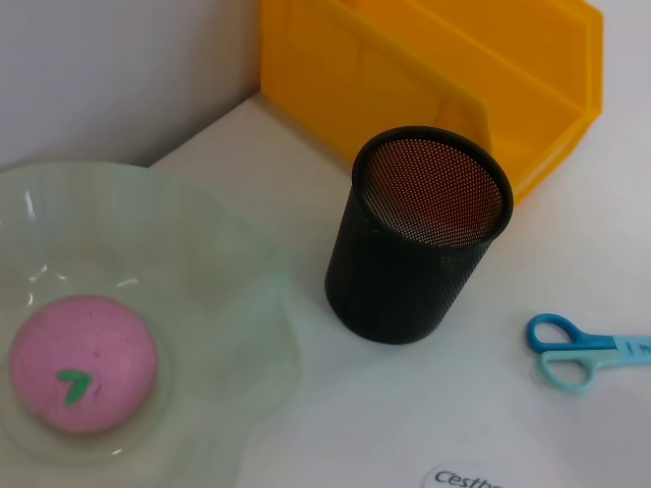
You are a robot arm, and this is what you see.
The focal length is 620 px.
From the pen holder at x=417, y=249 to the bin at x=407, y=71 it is 0.118m.
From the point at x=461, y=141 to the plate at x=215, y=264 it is 0.152m.
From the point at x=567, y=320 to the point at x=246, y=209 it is 0.218m.
